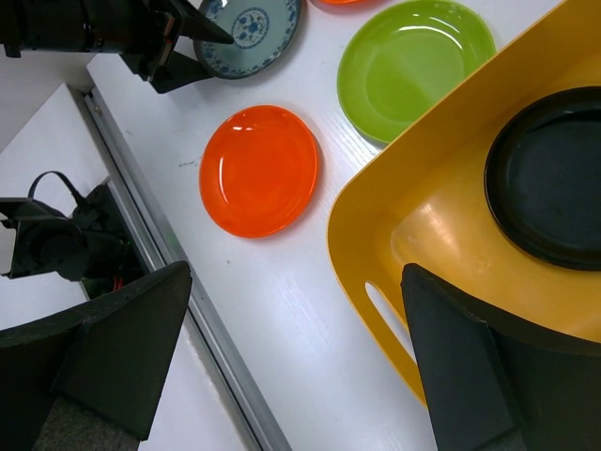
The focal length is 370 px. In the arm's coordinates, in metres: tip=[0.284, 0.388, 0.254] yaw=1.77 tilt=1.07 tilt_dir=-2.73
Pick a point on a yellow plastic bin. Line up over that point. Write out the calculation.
Yellow plastic bin: at (414, 207)
Where the gripper would land: (384, 277)
Error right in the image ~ 0.026 m
Error up in the image ~ 0.067 m
Image right, in the arm's axes = (cos(yaw), sin(yaw)) = (cos(1.77), sin(1.77)) = (-0.198, 0.980)
Image up, in the arm's axes = (-sin(yaw), cos(yaw)) = (-0.980, -0.198)
Move = error right * image right + error up * image up = 0.026 * (-0.198, 0.980) + 0.067 * (-0.980, -0.198) = (-0.071, 0.012) m
New position = tip + move = (0.284, 0.388) + (-0.071, 0.012) = (0.213, 0.400) m
Distance to move = sqrt((-0.071)**2 + 0.012**2) = 0.072 m
Already lined up (within 0.02 m)? 0.072 >= 0.02, so no
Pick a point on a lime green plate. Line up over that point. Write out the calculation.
Lime green plate: at (416, 51)
Where the gripper would land: (384, 277)
Error right in the image ~ 0.036 m
Error up in the image ~ 0.226 m
Image right, in the arm's axes = (cos(yaw), sin(yaw)) = (cos(1.77), sin(1.77)) = (-0.198, 0.980)
Image up, in the arm's axes = (-sin(yaw), cos(yaw)) = (-0.980, -0.198)
Move = error right * image right + error up * image up = 0.036 * (-0.198, 0.980) + 0.226 * (-0.980, -0.198) = (-0.229, -0.009) m
New position = tip + move = (0.284, 0.388) + (-0.229, -0.009) = (0.055, 0.379) m
Distance to move = sqrt((-0.229)**2 + (-0.009)**2) = 0.229 m
Already lined up (within 0.02 m)? 0.229 >= 0.02, so no
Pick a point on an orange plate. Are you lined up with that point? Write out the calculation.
Orange plate: at (259, 163)
Where the gripper would land: (384, 277)
Error right in the image ~ -0.143 m
Error up in the image ~ 0.129 m
Image right, in the arm's axes = (cos(yaw), sin(yaw)) = (cos(1.77), sin(1.77)) = (-0.198, 0.980)
Image up, in the arm's axes = (-sin(yaw), cos(yaw)) = (-0.980, -0.198)
Move = error right * image right + error up * image up = -0.143 * (-0.198, 0.980) + 0.129 * (-0.980, -0.198) = (-0.098, -0.166) m
New position = tip + move = (0.284, 0.388) + (-0.098, -0.166) = (0.186, 0.222) m
Distance to move = sqrt((-0.098)**2 + (-0.166)**2) = 0.193 m
Lined up (within 0.02 m)? 0.193 >= 0.02, so no
